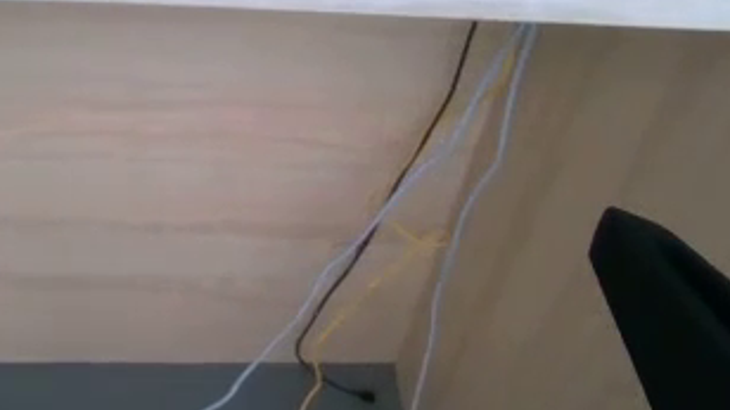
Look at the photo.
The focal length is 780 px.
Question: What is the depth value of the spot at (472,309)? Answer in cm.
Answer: 103.1

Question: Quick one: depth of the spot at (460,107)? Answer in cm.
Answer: 95.6

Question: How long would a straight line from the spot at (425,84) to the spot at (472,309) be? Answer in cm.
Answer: 29.0

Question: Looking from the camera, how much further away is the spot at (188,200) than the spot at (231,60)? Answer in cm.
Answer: 13.5

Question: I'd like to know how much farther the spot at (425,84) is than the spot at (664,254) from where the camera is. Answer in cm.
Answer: 83.0

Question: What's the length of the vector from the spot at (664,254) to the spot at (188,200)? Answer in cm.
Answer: 94.4

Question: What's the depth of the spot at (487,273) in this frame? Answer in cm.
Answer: 99.5

